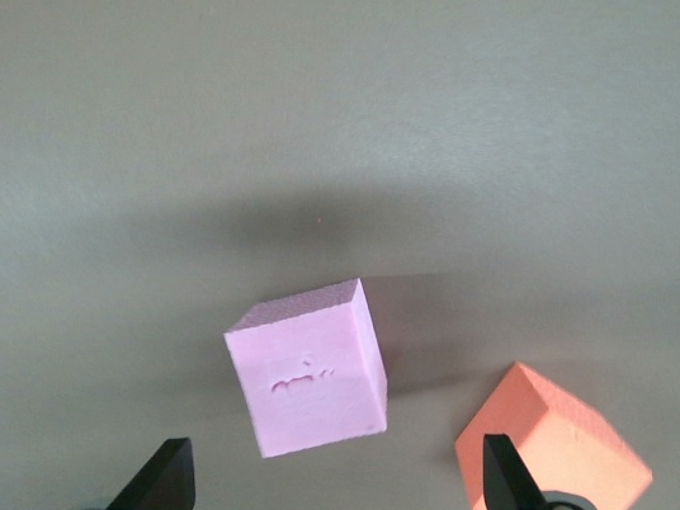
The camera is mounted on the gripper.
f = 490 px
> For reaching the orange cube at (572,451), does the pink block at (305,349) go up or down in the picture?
down
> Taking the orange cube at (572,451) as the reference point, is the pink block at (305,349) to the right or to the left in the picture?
left
